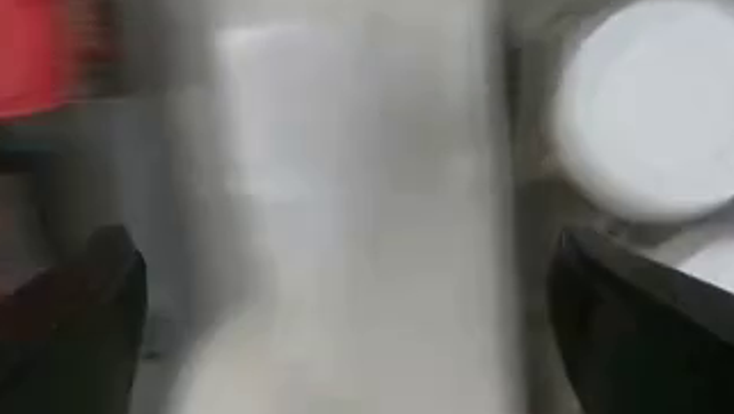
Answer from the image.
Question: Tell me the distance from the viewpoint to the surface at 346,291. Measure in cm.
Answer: 26.3 cm.

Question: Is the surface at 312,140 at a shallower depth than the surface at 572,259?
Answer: Nope.

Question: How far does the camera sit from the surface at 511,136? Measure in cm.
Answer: 25.0 cm.

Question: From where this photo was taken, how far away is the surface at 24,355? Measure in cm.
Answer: 6.6 cm.

